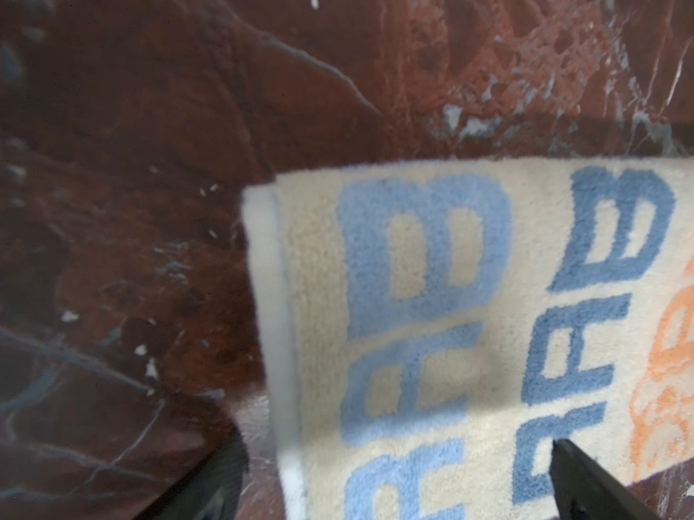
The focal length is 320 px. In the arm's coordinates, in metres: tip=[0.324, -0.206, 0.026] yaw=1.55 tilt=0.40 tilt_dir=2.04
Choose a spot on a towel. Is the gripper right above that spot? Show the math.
Towel: at (495, 307)
Going straight down, the gripper lands at: (384, 443)
Offset right in the picture ≈ 0.034 m
Offset up in the picture ≈ 0.041 m
Picture right, in the arm's axes = (cos(yaw), sin(yaw)) = (cos(1.55), sin(1.55)) = (0.021, 1.000)
Picture up, in the arm's axes = (-sin(yaw), cos(yaw)) = (-1.000, 0.021)
Move = offset right × picture right + offset up × picture up = 0.034 × (0.021, 1.000) + 0.041 × (-1.000, 0.021) = (-0.040, 0.035) m
Goal = tip + move = (0.324, -0.206) + (-0.040, 0.035) = (0.284, -0.171) m
Distance to move = √((-0.040)² + 0.035²) = 0.053 m
Lined up (within 0.02 m)? 0.053 ≥ 0.02, so no
